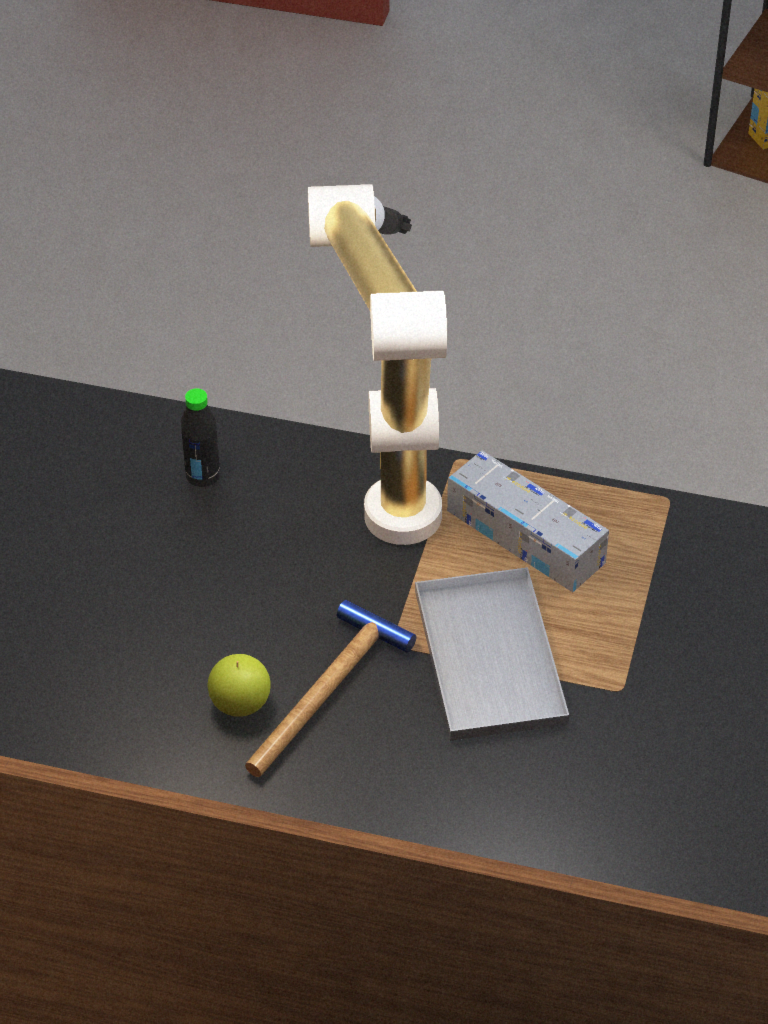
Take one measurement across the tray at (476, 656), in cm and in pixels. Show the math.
Real size ≈ 15.8 cm
Edges: (433, 667), (547, 640)
Apparent size = √((547 − 433)² + (667 − 640)²) = 117 px
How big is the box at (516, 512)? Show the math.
Real size ≈ 23.8 cm
Edges: (455, 473), (600, 567)
Apparent size = √((600 − 455)² + (567 − 473)²) = 173 px
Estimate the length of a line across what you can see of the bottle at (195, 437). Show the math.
Real size ≈ 4.7 cm
Edges: (182, 439), (216, 436)
Apparent size = √((216 − 182)² + (439 − 436)²) = 34 px
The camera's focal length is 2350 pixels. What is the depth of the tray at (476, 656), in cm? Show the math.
Distance from the camera = focal length × real size ÷ apparent size = 2350 × 15.8 ÷ 117 = 317.4 cm
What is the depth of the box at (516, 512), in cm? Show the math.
Distance from the camera = focal length × real size ÷ apparent size = 2350 × 23.8 ÷ 173 = 323.3 cm
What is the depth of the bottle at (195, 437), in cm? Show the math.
Distance from the camera = focal length × real size ÷ apparent size = 2350 × 4.7 ÷ 34 = 324.9 cm
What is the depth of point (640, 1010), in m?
2.423
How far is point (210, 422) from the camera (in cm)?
325.5
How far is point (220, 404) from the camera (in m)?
4.468
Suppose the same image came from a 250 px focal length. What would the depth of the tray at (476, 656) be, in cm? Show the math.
Distance from the camera = focal length × real size ÷ apparent size = 250 × 15.8 ÷ 117 = 33.8 cm
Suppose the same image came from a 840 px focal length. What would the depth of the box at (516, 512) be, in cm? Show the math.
Distance from the camera = focal length × real size ÷ apparent size = 840 × 23.8 ÷ 173 = 115.6 cm
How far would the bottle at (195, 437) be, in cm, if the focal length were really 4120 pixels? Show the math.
Distance from the camera = focal length × real size ÷ apparent size = 4120 × 4.7 ÷ 34 = 569.5 cm
